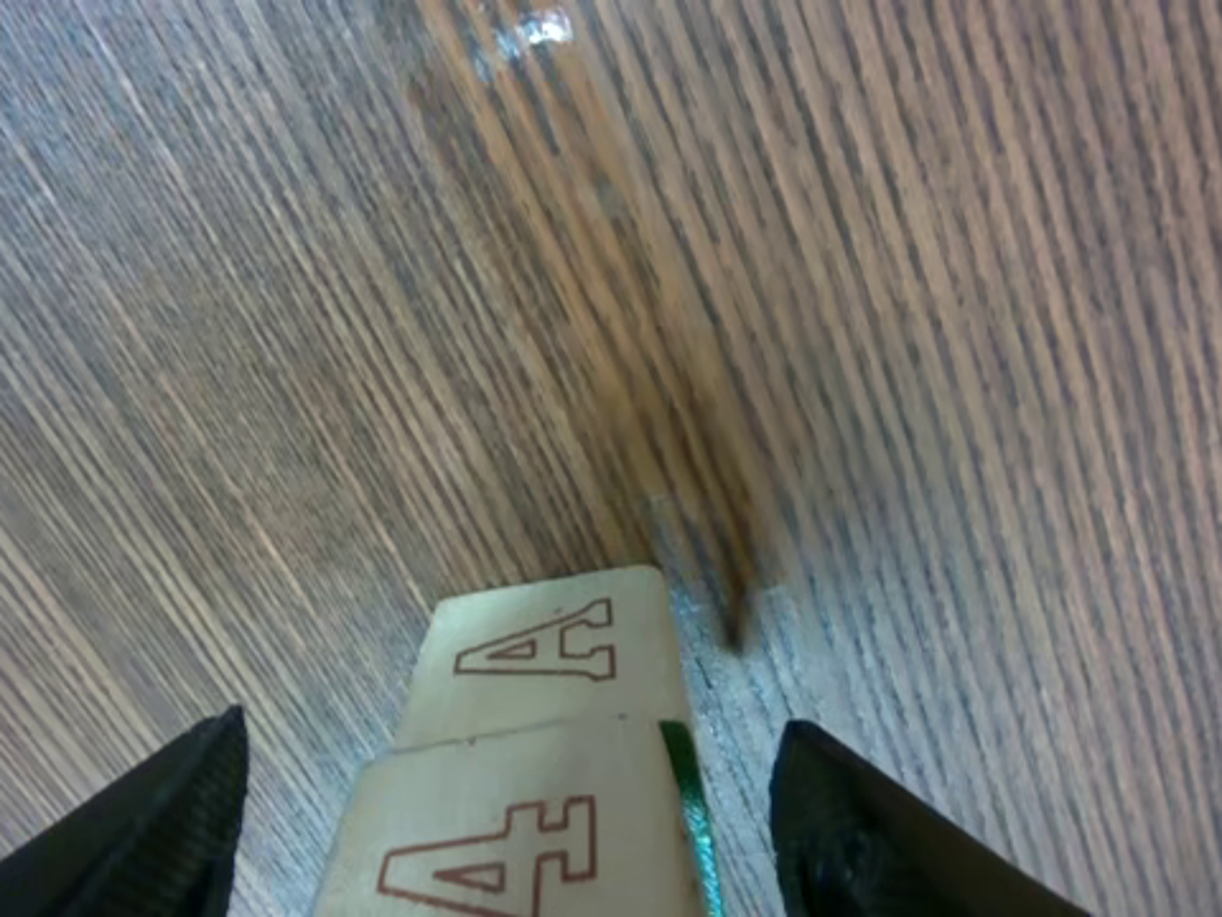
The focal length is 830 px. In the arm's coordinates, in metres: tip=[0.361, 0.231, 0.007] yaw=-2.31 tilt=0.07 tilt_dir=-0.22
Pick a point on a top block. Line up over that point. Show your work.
Top block: at (548, 650)
Going straight down, the gripper lands at: (512, 667)
Gap right in the image ≈ 0.004 m
Gap up in the image ≈ 0.015 m
Image right, in the arm's axes = (cos(yaw), sin(yaw)) = (cos(-2.31), sin(-2.31)) = (-0.674, -0.739)
Image up, in the arm's axes = (-sin(yaw), cos(yaw)) = (0.739, -0.674)
Move = gap right × image right + gap up × image up = 0.004 × (-0.674, -0.739) + 0.015 × (0.739, -0.674) = (0.008, -0.013) m
New position = tip + move = (0.361, 0.231) + (0.008, -0.013) = (0.369, 0.218) m
Length of the move = √(0.008² + (-0.013)²) = 0.015 m
Lined up before moving (within 0.02 m)? 0.015 < 0.02, so yes
